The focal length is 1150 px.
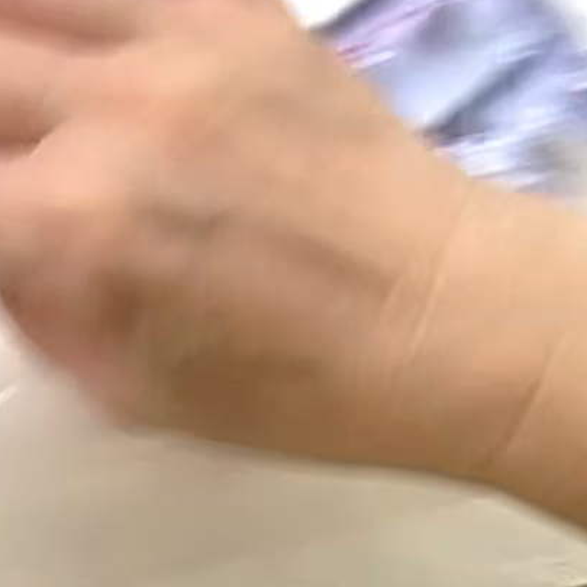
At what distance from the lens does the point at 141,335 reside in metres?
0.187

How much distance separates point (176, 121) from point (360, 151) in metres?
0.036

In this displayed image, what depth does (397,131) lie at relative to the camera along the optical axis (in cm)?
20.7

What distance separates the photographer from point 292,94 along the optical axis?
0.197 metres

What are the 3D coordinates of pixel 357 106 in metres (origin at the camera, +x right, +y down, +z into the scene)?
(0.011, -0.033, 0.205)

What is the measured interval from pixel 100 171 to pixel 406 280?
53 millimetres

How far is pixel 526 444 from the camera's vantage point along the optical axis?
199mm

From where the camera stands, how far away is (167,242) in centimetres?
18.0

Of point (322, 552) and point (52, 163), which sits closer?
point (52, 163)

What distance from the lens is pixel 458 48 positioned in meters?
0.298

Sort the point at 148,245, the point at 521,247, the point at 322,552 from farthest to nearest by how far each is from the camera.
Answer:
1. the point at 322,552
2. the point at 521,247
3. the point at 148,245

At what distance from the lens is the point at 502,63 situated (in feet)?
0.981

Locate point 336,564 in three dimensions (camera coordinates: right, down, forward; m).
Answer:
(0.010, 0.064, 0.282)

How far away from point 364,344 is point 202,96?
48 millimetres

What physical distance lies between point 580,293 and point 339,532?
0.108 metres

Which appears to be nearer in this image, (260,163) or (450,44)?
(260,163)

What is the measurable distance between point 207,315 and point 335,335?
21 millimetres

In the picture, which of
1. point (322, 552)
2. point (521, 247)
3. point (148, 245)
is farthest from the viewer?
point (322, 552)

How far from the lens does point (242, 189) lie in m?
0.183

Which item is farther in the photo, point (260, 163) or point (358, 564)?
point (358, 564)

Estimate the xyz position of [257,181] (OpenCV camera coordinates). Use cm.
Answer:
(-0.6, -1.8, 18.5)

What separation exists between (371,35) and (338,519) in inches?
4.72

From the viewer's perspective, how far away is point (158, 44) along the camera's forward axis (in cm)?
19.2
